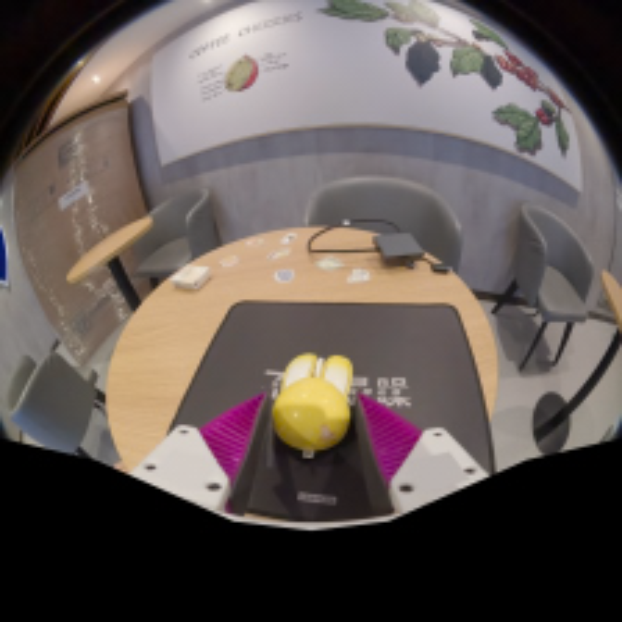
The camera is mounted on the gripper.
Q1. Given 100 millimetres, is pixel 334,331 nearer the camera than that?
A. No
B. Yes
A1. A

Q2. Given 870 millimetres, is pixel 384,265 nearer the camera than that?
A. No
B. Yes
A2. B

Q3. Given 700 millimetres, is pixel 284,212 nearer the camera than that?
A. No
B. Yes
A3. A

Q4. Given 100 millimetres, is pixel 370,351 nearer the camera than that?
A. Yes
B. No
A4. B

Q5. Given 690 millimetres, is pixel 242,184 nearer the camera than that?
A. Yes
B. No
A5. B

Q6. Given 70 millimetres, is pixel 476,423 nearer the camera than that?
A. No
B. Yes
A6. A

Q7. Where along the depth axis is pixel 490,206, counting from the camera?
A. 994 millimetres
B. 480 millimetres
C. 231 millimetres
A7. A

